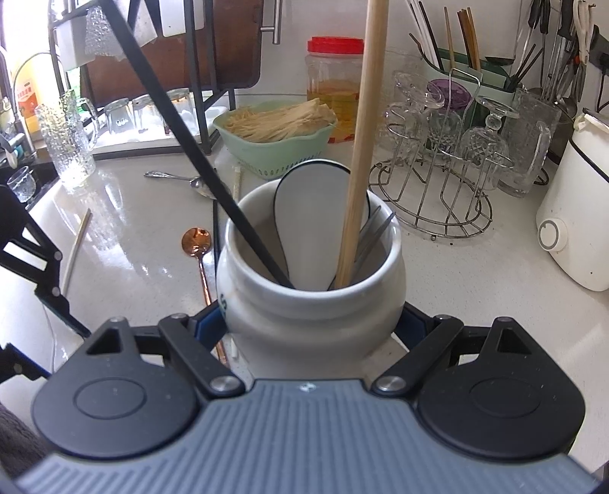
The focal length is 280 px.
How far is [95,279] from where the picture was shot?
0.749 ft

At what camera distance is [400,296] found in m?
0.096

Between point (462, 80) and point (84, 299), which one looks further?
point (462, 80)

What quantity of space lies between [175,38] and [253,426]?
1.692ft

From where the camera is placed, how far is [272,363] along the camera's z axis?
0.296ft

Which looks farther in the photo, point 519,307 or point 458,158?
point 458,158

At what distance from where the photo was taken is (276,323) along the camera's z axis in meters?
0.081

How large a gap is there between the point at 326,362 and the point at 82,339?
0.765ft

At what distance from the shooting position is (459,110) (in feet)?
0.886

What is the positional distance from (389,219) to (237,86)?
402 mm

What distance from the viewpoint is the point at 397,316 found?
0.098 metres

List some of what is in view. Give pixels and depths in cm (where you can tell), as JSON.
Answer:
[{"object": "red-lidded jar", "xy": [335, 84], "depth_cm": 37.9}, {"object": "wire glass rack", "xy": [438, 179]}, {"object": "black chopstick", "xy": [183, 141]}, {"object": "white appliance", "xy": [575, 213]}, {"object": "white ceramic spoon", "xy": [316, 224], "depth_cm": 11.4}, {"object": "wooden chopstick", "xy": [360, 152], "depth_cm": 8.9}]

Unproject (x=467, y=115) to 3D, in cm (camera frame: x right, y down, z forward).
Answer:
(19.6, -14.7, 28.6)

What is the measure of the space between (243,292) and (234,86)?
1.363 ft

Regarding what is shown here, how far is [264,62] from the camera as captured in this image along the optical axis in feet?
1.448

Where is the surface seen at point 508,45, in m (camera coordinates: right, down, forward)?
(0.374, -0.354, 0.332)

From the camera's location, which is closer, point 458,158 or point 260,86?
point 458,158

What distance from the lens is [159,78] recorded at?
1.277 feet
